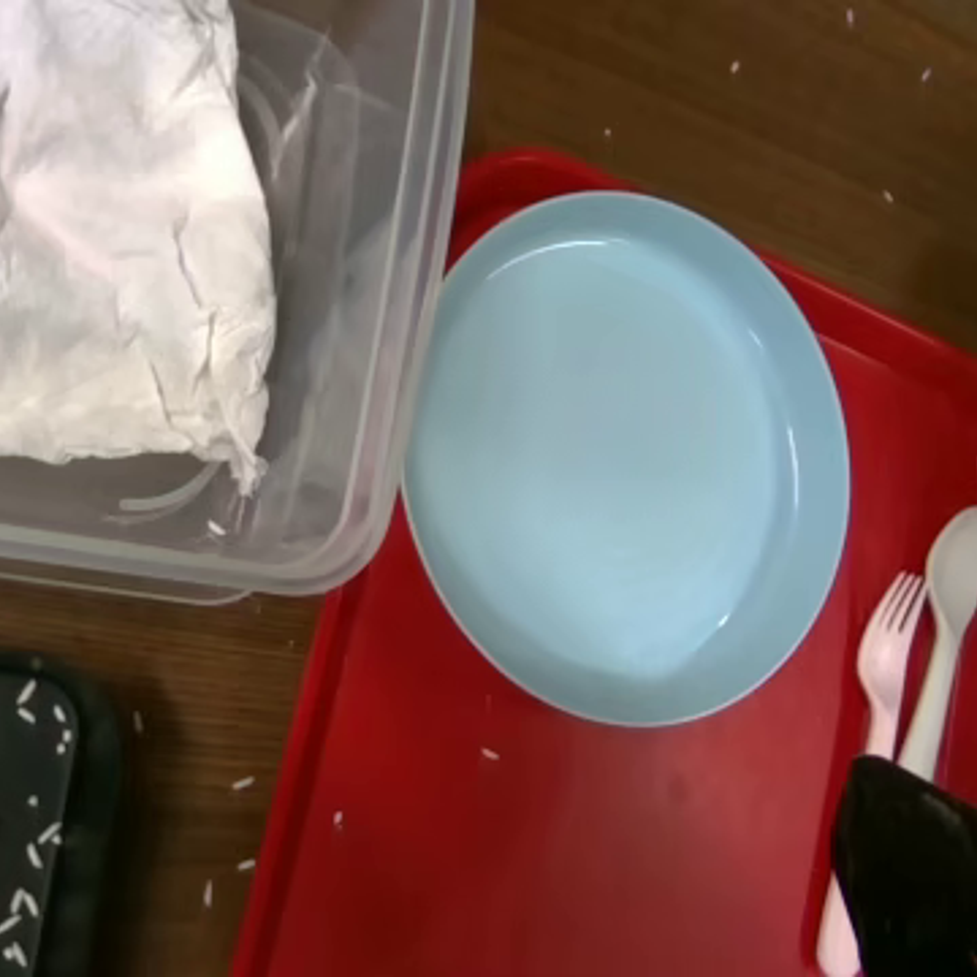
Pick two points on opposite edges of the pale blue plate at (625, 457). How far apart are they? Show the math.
Actual size ~ 18.3 cm
Edge pixels: (583, 714), (680, 211)
Size in pixels = sqrt((680 - 583)**2 + (714 - 211)**2) = 512 px
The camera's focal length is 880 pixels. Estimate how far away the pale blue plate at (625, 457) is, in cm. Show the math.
Distance from the camera = focal length * actual size / size in pixels = 880 * 18.3 / 512 = 31.5 cm
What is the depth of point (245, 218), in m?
0.247
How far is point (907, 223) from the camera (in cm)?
39.3
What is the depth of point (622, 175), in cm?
33.8
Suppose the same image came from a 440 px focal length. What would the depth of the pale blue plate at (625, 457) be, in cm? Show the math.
Distance from the camera = focal length * actual size / size in pixels = 440 * 18.3 / 512 = 15.7 cm
